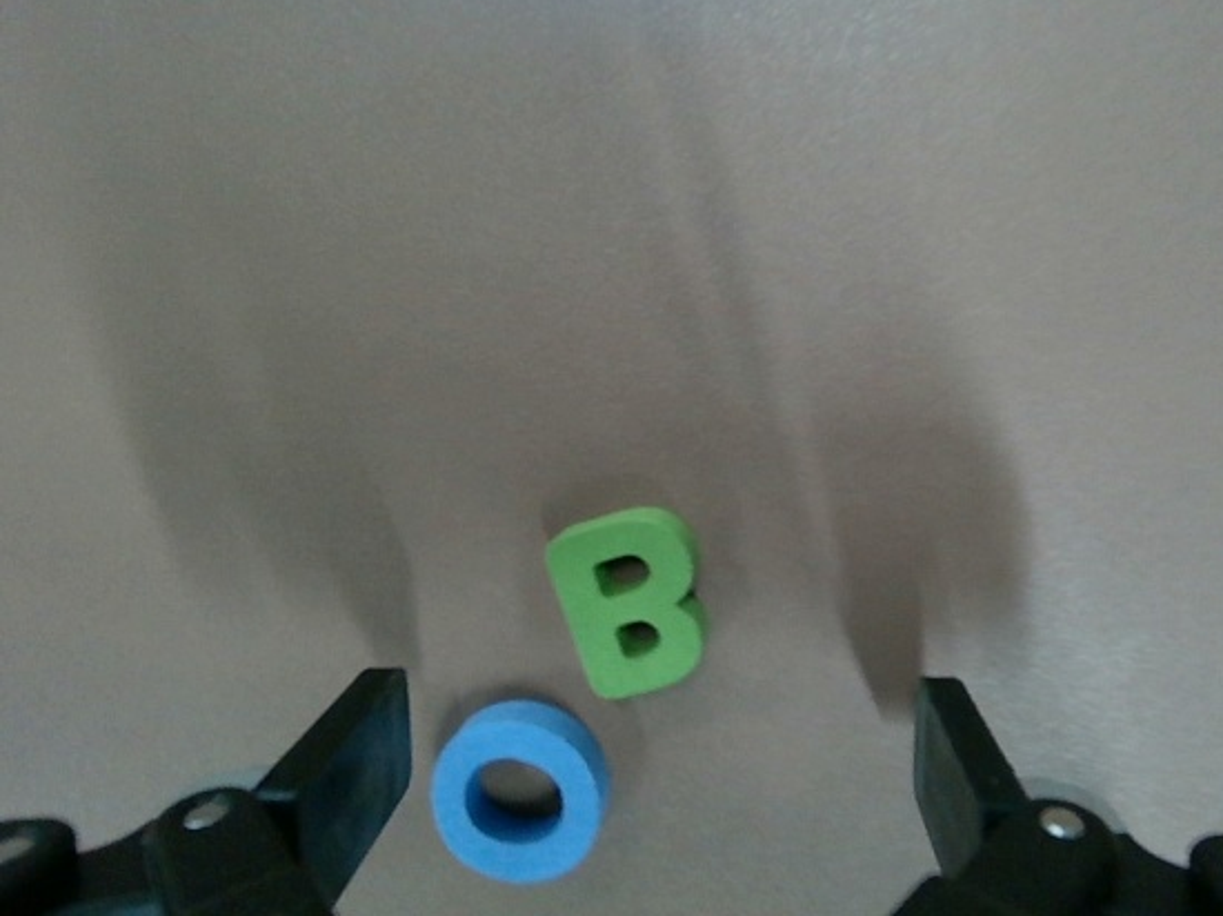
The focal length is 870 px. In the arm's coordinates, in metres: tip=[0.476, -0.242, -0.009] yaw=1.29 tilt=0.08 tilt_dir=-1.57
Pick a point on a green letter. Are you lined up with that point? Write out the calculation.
Green letter: at (625, 565)
Where the gripper would land: (664, 717)
Error right in the picture ≈ -0.006 m
Error up in the picture ≈ 0.032 m
Picture right, in the arm's axes = (cos(yaw), sin(yaw)) = (cos(1.29), sin(1.29)) = (0.277, 0.961)
Picture up, in the arm's axes = (-sin(yaw), cos(yaw)) = (-0.961, 0.277)
Move = error right × picture right + error up × picture up = -0.006 × (0.277, 0.961) + 0.032 × (-0.961, 0.277) = (-0.032, 0.003) m
Goal = tip + move = (0.476, -0.242) + (-0.032, 0.003) = (0.444, -0.239) m
Distance to move = √((-0.032)² + 0.003²) = 0.032 m
Lined up (within 0.02 m)? 0.032 ≥ 0.02, so no
